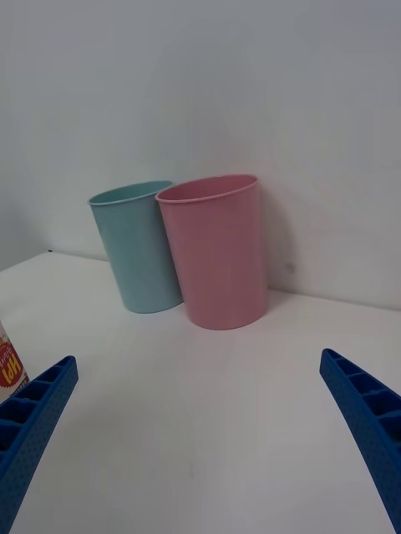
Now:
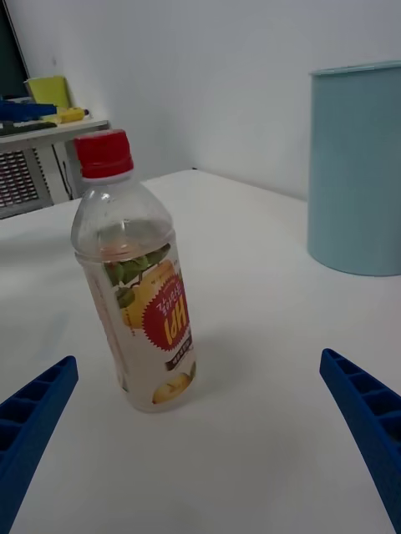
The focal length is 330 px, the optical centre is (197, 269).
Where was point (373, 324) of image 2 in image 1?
[149, 342]
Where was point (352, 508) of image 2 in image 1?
[115, 433]
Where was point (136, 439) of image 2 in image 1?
out of view
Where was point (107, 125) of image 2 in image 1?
out of view
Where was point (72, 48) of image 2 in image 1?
out of view
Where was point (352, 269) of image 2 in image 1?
[145, 311]
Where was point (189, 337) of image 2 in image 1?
[25, 377]
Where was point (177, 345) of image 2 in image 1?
[16, 383]
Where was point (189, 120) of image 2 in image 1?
[35, 213]
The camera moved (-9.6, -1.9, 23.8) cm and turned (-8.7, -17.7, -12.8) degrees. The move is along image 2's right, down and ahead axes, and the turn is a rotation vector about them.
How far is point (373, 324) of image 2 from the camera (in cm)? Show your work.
Match in image 1: (149, 342)
Lens distortion: small
Without the rotation = (149, 342) rotated by (8.7, 17.7, 12.8) degrees = (242, 290)
Shift in x = 242 − 373 = -131 px
Pixels from centre = 242 − 197 = 45 px
Depth = (focal length × move right − pixels from centre × move ahead) / shift = (330 × (-9.6) − 45 × 23.8) / (-131) = (-3168 − 1071) / (-131) = -4239 / (-131) = 32.4 cm
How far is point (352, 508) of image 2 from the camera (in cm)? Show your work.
Match in image 1: (115, 433)
Lens distortion: too large to triangulate
Estimated depth ≈ 19.0 cm
